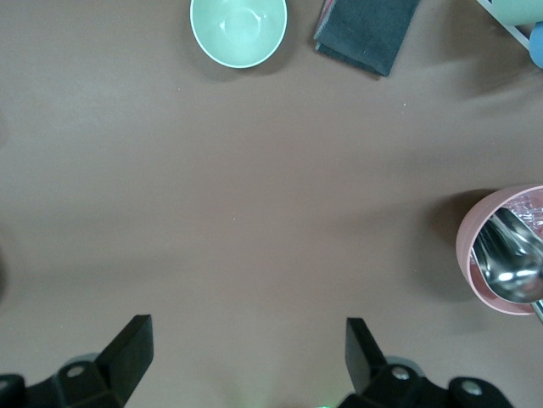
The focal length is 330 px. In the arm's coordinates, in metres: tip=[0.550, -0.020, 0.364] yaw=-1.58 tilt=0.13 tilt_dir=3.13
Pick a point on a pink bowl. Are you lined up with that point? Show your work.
Pink bowl: at (484, 210)
Going straight down, the gripper lands at: (264, 186)
Gap right in the image ≈ 0.313 m
Gap up in the image ≈ -0.027 m
Image right, in the arm's axes = (cos(yaw), sin(yaw)) = (cos(-1.58), sin(-1.58)) = (-0.009, -1.000)
Image up, in the arm's axes = (-sin(yaw), cos(yaw)) = (1.000, -0.009)
Move = gap right * image right + gap up * image up = 0.313 * (-0.009, -1.000) + (-0.027) * (1.000, -0.009) = (-0.030, -0.313) m
New position = tip + move = (0.550, -0.020) + (-0.030, -0.313) = (0.520, -0.333) m
Distance to move = sqrt((-0.030)^2 + (-0.313)^2) = 0.314 m
Lined up (within 0.02 m)? 0.314 >= 0.02, so no
